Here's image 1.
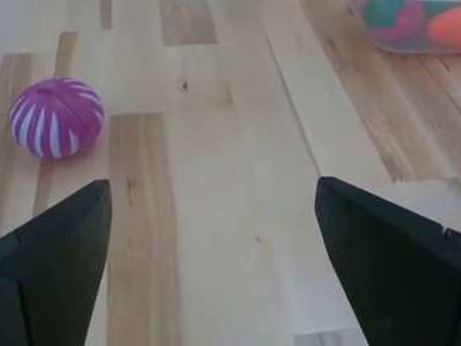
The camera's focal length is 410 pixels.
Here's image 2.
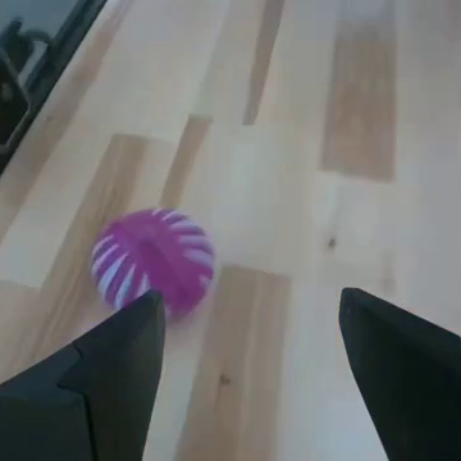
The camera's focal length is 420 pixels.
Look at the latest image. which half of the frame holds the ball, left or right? left
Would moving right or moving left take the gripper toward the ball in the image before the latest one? left
